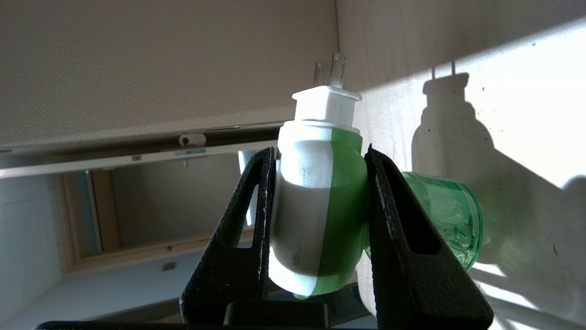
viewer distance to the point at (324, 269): 10 cm.
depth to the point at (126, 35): 20 cm.
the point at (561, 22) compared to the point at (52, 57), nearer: The point at (561, 22).
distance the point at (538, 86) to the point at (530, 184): 4 cm.
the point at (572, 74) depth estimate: 10 cm.
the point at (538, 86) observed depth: 11 cm.
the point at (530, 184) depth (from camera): 11 cm.
